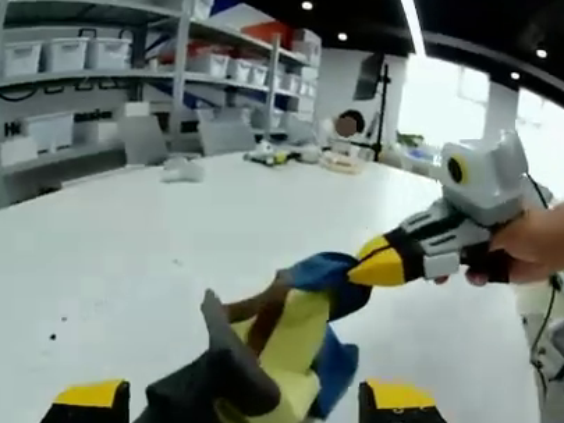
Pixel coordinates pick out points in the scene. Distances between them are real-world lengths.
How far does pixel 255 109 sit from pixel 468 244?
367.4 cm

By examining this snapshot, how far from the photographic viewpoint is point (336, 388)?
244 mm

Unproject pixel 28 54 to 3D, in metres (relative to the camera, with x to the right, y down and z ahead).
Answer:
(-1.448, -1.045, 1.100)

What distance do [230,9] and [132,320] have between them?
167.04 inches

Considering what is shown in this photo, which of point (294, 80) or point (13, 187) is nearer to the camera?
point (13, 187)

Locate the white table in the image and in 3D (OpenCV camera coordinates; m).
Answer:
[43,295], at (-0.328, 0.107, 0.299)

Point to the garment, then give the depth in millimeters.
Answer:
(251, 400), 135 millimeters

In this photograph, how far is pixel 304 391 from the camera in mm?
204

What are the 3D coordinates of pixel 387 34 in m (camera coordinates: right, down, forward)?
(2.090, -3.404, 4.638)

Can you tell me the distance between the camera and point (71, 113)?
1.68 meters

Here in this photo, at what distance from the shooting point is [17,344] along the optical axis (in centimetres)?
21.0

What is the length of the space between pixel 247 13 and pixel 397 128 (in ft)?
11.38

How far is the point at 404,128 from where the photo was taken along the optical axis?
532.4 cm

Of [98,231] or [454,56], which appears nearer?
[98,231]

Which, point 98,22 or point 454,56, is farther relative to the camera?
point 454,56

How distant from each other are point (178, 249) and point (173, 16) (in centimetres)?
234.7

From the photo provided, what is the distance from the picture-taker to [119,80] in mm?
2275

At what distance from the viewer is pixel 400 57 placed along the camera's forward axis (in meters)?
5.03

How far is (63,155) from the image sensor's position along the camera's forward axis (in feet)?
4.96
